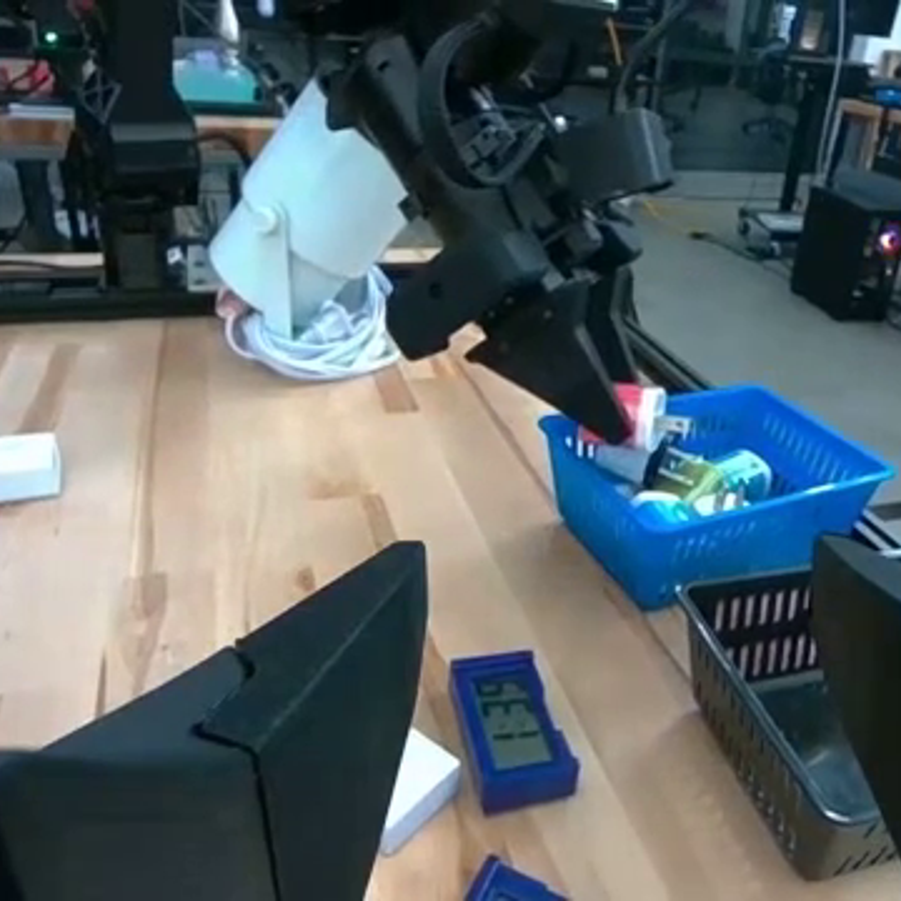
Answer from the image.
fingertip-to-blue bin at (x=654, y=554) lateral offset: 3.1 centimetres right
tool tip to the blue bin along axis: 23.0 centimetres
